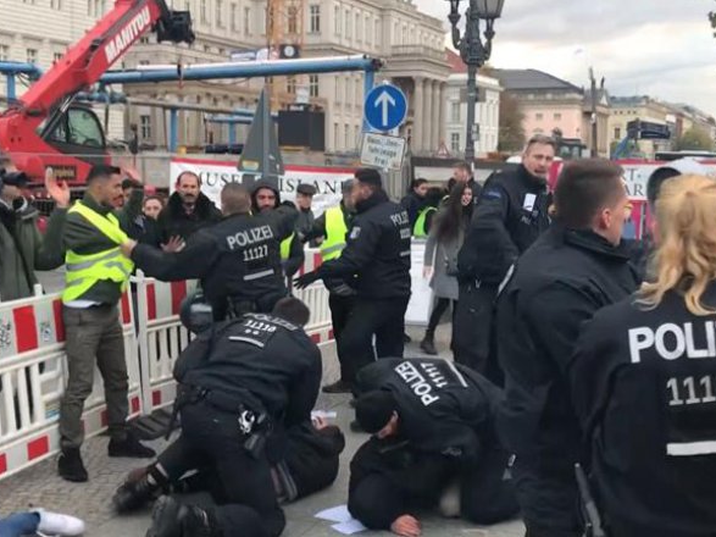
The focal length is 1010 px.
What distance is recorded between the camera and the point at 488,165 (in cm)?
4431

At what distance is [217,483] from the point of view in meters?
5.18

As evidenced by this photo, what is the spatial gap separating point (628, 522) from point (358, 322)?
16.8 feet

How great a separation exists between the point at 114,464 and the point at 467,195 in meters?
5.11

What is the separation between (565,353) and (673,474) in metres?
0.57

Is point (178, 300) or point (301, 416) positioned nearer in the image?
point (301, 416)

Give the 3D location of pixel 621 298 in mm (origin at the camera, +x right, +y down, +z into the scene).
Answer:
(783, 89, 3018)

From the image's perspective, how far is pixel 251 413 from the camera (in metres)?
4.87

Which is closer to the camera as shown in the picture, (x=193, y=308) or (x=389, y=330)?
(x=193, y=308)

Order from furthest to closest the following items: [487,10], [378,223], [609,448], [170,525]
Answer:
[487,10], [378,223], [170,525], [609,448]

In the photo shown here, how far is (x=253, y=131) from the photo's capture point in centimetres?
1080

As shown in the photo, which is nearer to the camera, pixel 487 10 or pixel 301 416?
pixel 301 416

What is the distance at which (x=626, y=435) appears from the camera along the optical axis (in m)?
2.50

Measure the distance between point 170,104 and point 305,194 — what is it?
2885 centimetres

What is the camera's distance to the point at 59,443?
6373mm

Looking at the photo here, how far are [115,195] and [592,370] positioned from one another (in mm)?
4347

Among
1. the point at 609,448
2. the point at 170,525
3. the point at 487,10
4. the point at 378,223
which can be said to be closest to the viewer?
the point at 609,448

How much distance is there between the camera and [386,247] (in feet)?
24.7

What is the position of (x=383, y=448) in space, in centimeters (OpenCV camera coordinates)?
(13, 95, 532)

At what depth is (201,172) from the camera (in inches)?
541

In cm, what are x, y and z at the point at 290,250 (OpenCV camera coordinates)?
(-59, -15, 882)

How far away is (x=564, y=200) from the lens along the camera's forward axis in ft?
10.3

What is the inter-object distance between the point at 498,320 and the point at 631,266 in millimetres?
459
